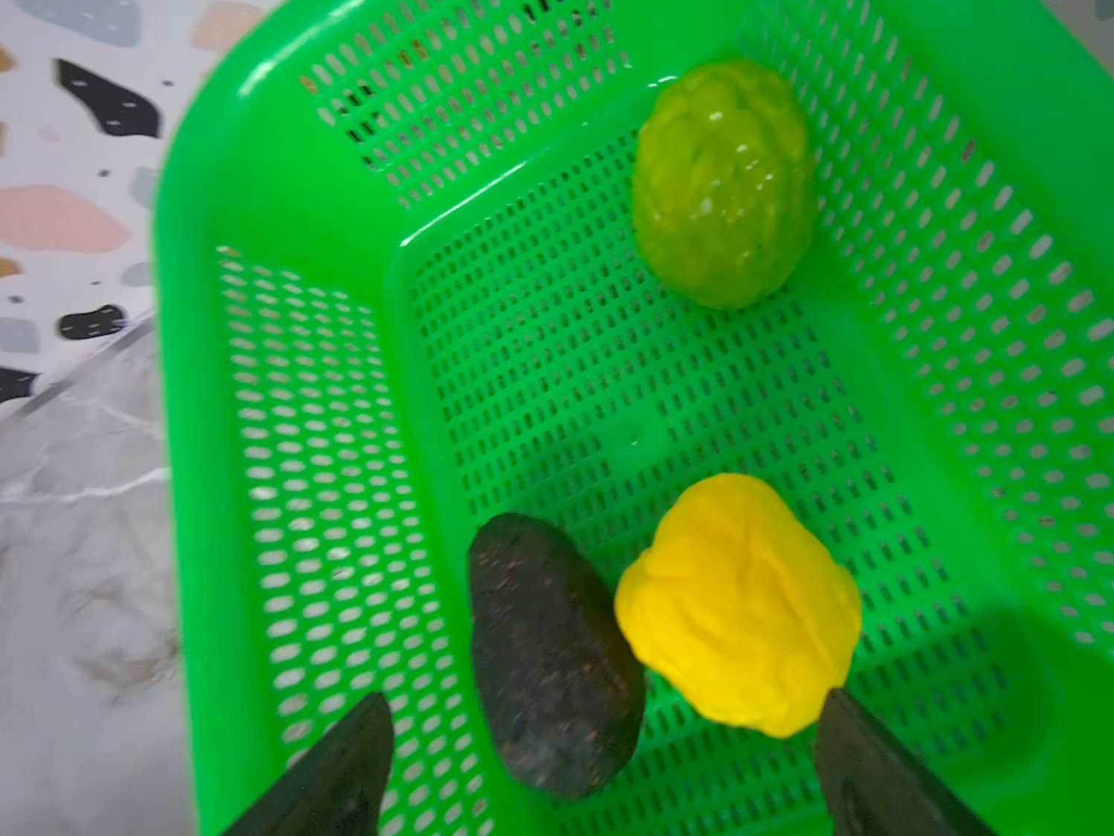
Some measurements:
**Question:** To pick up the yellow-green fruit near <722, 186>, how wide is it across? Report lengths in centimetres. No need to be exact. Don't use digits.
**Answer:** six centimetres

**Question:** In this image, which is closer: the green basket or the yellow-green fruit near <722, 186>?
**Answer:** the yellow-green fruit

**Question:** How far do you reckon the yellow-green fruit near <722, 186> is from the green basket near <292, 454>? Report lengths in centimetres. No need to be exact. Don't use digits.
**Answer:** eighteen centimetres

**Question:** Looking at this photo, what's the depth of the yellow fruit near <738, 608>? Report lengths in centimetres. No need to be exact. Don't use digits.
**Answer:** thirteen centimetres

